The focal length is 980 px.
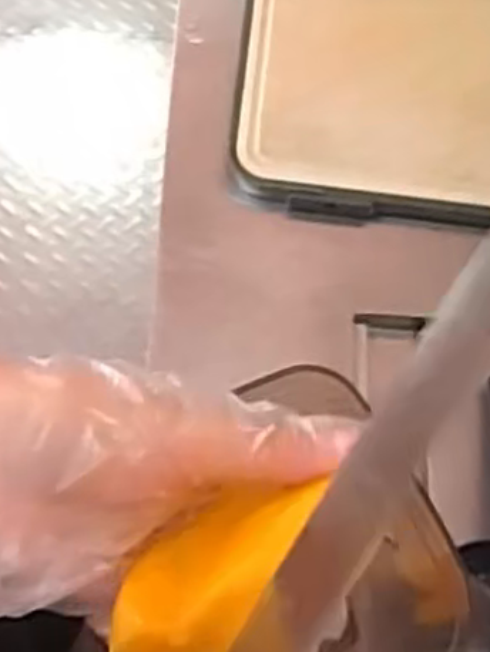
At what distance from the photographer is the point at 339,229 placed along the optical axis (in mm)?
715

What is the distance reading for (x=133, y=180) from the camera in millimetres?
1507

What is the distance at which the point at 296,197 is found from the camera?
699 millimetres

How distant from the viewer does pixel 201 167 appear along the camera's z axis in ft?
2.325

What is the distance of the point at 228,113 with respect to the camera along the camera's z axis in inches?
28.19

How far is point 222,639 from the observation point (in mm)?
276

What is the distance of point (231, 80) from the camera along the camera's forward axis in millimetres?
722

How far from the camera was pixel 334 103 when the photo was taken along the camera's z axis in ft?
2.363

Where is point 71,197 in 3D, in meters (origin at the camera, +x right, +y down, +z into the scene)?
(-0.270, -0.204, 1.517)

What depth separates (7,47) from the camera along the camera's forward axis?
162.3 cm

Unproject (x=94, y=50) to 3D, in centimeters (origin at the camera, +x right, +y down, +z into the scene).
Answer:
(-25.9, -47.6, 164.3)

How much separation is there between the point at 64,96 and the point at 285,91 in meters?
0.970

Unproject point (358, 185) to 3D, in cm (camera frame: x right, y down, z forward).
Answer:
(8.1, -10.2, 69.5)
